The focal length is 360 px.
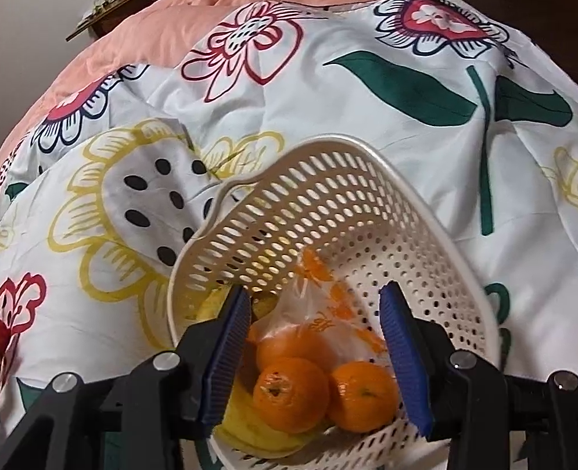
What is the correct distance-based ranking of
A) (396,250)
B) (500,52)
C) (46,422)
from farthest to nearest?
(500,52) > (396,250) > (46,422)

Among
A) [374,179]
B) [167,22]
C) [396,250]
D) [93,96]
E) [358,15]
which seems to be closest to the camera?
[374,179]

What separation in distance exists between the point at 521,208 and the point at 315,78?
220 mm

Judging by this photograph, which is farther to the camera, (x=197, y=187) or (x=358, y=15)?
(x=358, y=15)

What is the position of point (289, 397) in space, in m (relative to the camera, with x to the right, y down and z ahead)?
(-0.001, 0.077, 0.157)

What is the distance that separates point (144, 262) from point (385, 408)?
17.5 centimetres

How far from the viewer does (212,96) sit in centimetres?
38.3

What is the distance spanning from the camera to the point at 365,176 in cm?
19.0

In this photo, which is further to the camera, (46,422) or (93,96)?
(93,96)

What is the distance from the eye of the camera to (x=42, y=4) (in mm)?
1903

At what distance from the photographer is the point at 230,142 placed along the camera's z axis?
0.33 m

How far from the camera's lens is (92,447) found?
0.06 m

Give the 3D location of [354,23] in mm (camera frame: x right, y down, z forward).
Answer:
(88, -293, 430)

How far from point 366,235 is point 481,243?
0.07 metres

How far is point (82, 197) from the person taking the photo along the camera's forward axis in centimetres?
24.6

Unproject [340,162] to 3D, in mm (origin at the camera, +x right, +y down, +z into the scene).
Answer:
(28, -40, 192)

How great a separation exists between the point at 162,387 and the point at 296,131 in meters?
0.27

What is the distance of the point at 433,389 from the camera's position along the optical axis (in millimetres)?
72

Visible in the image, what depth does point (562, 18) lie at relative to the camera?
3.757 ft

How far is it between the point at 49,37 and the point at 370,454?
333.7 cm

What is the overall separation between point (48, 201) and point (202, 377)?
27.7cm

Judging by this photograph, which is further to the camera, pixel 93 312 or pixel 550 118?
pixel 550 118

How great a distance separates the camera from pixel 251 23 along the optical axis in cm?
39.9
